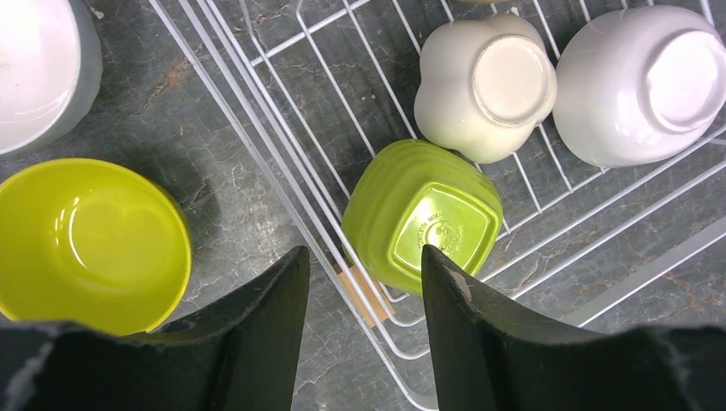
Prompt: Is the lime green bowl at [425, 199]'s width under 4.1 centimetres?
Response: no

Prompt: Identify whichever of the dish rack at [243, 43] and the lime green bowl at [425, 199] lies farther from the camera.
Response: the dish rack

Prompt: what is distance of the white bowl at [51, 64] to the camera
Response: 22.8 centimetres

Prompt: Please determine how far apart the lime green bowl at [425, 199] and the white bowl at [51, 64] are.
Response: 24.4 centimetres

